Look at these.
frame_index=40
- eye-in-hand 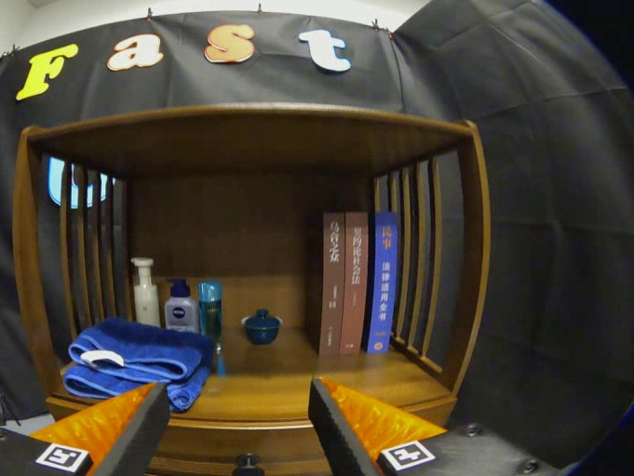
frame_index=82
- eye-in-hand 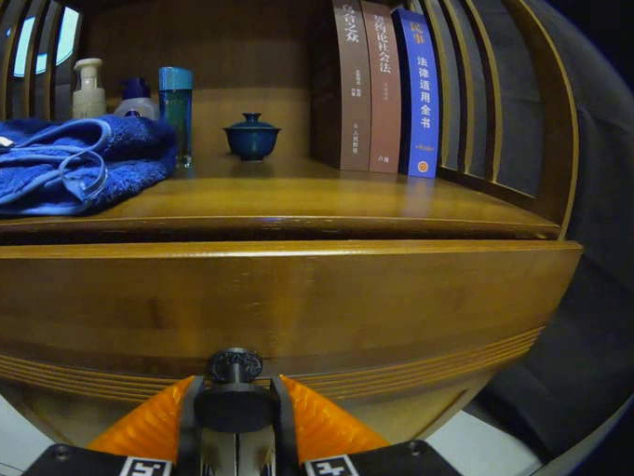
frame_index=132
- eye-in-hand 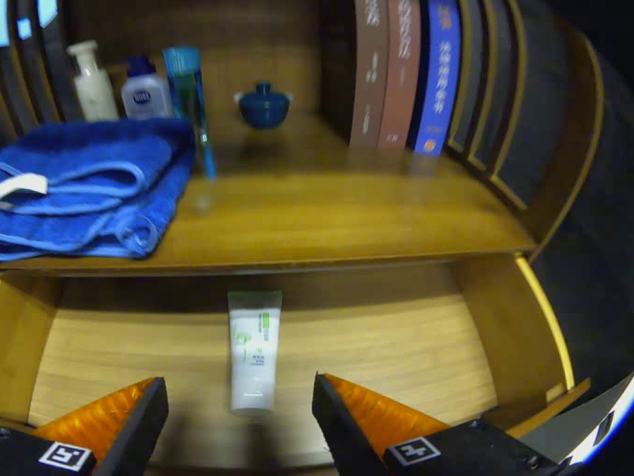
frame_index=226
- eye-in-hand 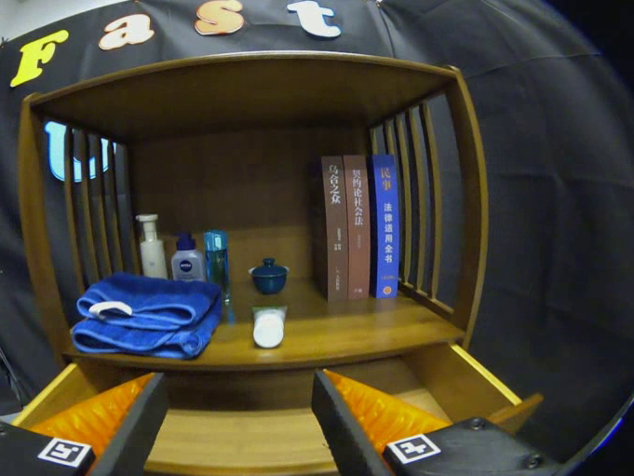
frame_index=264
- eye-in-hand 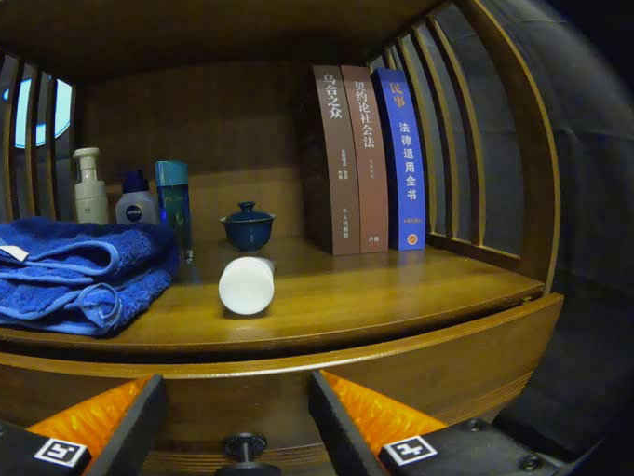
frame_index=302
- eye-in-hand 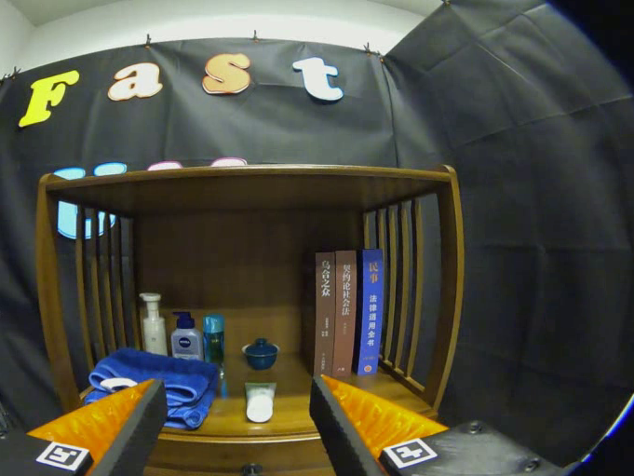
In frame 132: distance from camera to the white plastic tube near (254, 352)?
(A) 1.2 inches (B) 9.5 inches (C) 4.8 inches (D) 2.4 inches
(B) 9.5 inches

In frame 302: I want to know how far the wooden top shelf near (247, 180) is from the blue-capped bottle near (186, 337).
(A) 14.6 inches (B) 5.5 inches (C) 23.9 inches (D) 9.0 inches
(A) 14.6 inches

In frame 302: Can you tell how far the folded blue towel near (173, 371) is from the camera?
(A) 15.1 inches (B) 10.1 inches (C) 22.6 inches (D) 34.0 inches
(A) 15.1 inches

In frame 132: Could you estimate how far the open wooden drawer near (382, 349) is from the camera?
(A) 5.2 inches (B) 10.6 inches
(B) 10.6 inches

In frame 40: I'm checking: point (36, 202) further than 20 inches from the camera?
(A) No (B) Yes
(A) No

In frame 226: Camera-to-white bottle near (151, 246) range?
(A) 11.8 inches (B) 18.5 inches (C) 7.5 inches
(B) 18.5 inches

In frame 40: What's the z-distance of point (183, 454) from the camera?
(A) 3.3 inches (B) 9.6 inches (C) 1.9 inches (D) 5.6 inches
(B) 9.6 inches

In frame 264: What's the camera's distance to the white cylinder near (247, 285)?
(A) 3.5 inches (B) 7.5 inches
(B) 7.5 inches

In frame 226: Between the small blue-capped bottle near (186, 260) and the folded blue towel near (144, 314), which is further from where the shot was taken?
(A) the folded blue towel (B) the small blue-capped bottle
(B) the small blue-capped bottle

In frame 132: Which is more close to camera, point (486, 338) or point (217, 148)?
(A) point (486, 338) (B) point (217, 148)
(A) point (486, 338)

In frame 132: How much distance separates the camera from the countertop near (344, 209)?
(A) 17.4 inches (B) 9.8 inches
(B) 9.8 inches

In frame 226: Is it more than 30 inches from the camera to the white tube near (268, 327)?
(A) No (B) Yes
(A) No

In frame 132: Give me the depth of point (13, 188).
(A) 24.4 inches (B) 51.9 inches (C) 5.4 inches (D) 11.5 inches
(C) 5.4 inches

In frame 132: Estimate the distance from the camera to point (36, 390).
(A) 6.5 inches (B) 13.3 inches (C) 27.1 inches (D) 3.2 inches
(A) 6.5 inches

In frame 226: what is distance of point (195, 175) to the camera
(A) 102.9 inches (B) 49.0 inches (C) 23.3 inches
(C) 23.3 inches

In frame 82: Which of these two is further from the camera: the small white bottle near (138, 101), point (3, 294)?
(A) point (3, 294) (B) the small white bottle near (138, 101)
(B) the small white bottle near (138, 101)

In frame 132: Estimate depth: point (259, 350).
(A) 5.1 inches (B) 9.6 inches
(B) 9.6 inches

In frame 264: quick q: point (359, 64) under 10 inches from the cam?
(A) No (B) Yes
(A) No

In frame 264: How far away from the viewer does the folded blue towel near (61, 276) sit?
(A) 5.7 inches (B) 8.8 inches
(A) 5.7 inches

